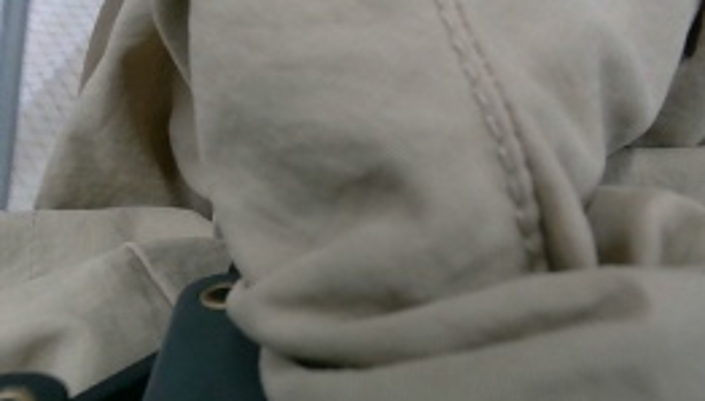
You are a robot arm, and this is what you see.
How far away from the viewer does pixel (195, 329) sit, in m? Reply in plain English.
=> Pixel (195, 329) has a depth from the camera of 0.076 m.
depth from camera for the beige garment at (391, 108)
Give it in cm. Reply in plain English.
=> The range from the camera to the beige garment at (391, 108) is 7.1 cm.
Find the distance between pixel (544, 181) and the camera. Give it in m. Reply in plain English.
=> From the lens, pixel (544, 181) is about 0.071 m away.
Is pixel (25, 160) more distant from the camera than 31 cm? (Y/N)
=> N
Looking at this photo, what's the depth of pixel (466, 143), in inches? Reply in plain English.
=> The distance from the camera to pixel (466, 143) is 2.8 in.
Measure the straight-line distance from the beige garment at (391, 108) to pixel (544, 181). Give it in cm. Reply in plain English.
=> The beige garment at (391, 108) and pixel (544, 181) are 2.1 cm apart.
